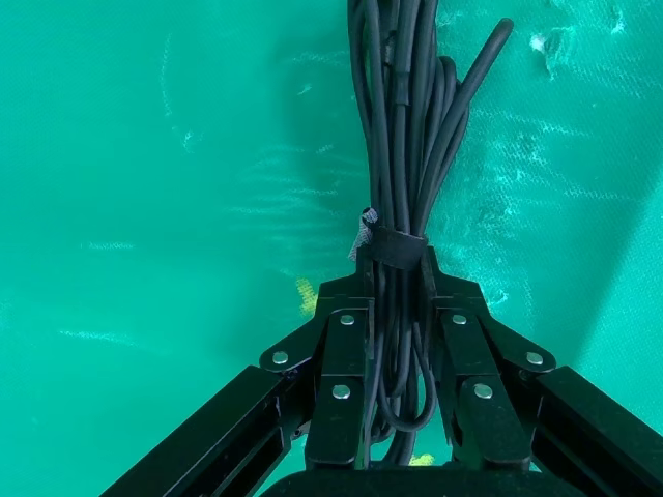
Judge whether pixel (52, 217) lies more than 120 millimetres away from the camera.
yes
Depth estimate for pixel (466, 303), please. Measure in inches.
That's 5.0 inches.
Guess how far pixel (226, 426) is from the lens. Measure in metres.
That's 0.089 metres.
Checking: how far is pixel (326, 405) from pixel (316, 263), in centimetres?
~9.9 centimetres
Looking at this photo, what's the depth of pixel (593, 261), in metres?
The depth is 0.172 metres.
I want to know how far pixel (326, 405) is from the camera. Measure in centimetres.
Roughly 9.2 centimetres from the viewpoint.
